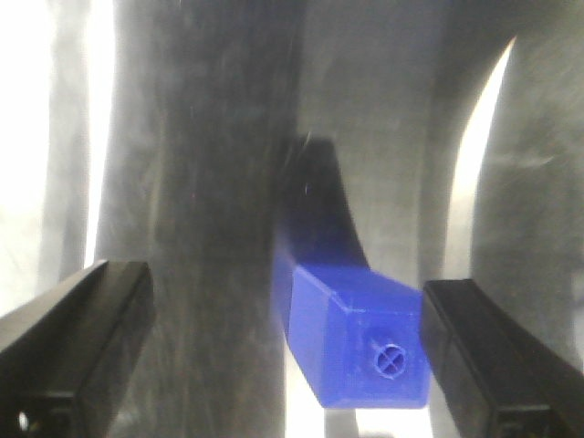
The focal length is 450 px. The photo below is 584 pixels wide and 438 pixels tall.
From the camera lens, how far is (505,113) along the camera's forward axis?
0.26 metres

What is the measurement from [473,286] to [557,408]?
0.04 meters

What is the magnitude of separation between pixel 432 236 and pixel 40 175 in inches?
7.88

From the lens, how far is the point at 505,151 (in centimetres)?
25.9

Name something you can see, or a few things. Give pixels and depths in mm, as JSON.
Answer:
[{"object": "shorter blue block", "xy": [360, 338], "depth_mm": 167}]

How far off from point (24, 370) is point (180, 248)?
15.3 cm

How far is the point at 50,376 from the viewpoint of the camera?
7.5 cm

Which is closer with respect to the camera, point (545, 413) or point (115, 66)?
point (545, 413)

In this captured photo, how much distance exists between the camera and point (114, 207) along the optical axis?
8.66 inches

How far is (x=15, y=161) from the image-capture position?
0.698 feet

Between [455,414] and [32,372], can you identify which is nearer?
[32,372]

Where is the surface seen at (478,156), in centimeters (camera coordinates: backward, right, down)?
(-25.5, 11.1, -2.4)

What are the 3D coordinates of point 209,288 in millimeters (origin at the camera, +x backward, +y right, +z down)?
(-230, -35, 45)

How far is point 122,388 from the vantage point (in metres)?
0.10

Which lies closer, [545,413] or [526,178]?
[545,413]

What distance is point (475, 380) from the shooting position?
82 mm

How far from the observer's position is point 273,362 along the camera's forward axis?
236mm

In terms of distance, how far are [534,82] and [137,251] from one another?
23.9 cm
